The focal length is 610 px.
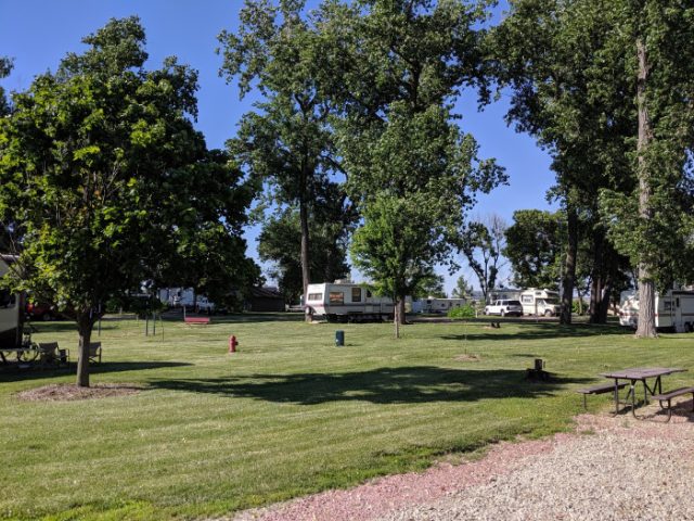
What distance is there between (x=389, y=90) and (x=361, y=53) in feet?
8.76

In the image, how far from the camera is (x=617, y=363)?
56.2 feet

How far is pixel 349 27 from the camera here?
35.5 meters

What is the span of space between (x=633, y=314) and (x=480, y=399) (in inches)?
1153

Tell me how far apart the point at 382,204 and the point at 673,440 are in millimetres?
18973

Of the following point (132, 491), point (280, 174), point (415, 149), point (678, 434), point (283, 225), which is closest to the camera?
point (132, 491)

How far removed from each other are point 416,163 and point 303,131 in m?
13.2

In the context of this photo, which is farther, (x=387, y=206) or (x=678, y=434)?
(x=387, y=206)

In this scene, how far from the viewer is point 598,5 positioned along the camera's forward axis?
30156 millimetres

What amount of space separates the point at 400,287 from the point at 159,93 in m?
15.8

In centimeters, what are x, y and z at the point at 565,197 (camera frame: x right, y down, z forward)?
(1298, -377, 3644)

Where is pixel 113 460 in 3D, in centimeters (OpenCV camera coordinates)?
(-265, 227, 695)

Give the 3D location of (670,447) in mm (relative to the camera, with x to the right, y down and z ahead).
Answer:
(4149, 2398, 7863)

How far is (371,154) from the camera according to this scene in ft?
105

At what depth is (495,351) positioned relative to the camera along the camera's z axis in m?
20.7

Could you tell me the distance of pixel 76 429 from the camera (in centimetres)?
855

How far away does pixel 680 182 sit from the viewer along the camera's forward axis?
25422 mm

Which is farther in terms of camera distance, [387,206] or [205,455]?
[387,206]

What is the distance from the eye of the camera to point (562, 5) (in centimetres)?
3450

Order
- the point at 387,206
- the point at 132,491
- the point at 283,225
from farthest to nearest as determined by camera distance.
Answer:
the point at 283,225, the point at 387,206, the point at 132,491

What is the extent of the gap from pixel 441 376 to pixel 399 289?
39.4ft

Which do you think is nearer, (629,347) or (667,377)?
(667,377)

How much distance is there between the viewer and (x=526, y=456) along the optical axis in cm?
739
